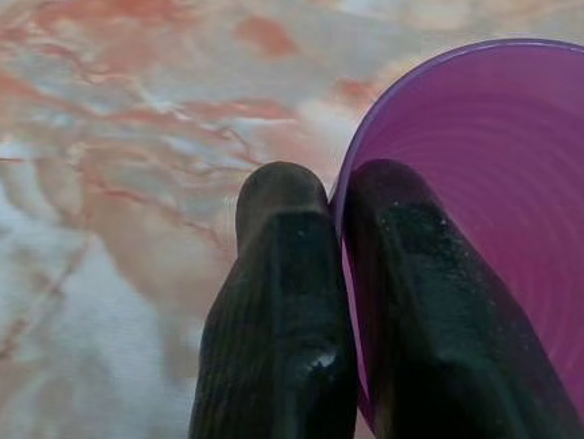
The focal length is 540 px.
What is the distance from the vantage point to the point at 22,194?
18.4 cm

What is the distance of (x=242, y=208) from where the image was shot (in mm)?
94

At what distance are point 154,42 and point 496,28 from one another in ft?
0.523

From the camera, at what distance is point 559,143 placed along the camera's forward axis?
0.129 meters

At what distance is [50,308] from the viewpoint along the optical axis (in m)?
0.169

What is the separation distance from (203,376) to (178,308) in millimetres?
115

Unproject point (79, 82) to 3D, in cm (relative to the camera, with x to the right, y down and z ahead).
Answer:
(-8.6, -5.5, 20.9)

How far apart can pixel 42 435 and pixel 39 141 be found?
0.102m

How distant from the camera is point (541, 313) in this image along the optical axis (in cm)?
14.0

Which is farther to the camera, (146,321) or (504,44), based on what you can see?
(146,321)

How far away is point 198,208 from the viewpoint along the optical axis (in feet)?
0.631

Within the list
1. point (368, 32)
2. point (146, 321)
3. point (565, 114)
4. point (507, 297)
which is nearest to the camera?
point (507, 297)

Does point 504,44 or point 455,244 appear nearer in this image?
point 455,244

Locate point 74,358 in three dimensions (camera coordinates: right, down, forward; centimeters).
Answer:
(-6.7, 4.3, 16.4)

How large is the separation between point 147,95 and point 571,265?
0.517 ft

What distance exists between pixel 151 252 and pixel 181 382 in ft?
0.144

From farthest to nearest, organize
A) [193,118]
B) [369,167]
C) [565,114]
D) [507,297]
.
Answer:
1. [193,118]
2. [565,114]
3. [369,167]
4. [507,297]

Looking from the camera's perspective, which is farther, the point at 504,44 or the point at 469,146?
the point at 469,146

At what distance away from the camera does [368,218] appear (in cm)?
8.0

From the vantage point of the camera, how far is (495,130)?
5.10 inches

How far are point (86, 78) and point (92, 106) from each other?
15 millimetres

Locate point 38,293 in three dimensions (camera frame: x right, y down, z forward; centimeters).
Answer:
(-8.2, 2.4, 17.0)

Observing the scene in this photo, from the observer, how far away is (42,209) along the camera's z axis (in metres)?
0.183
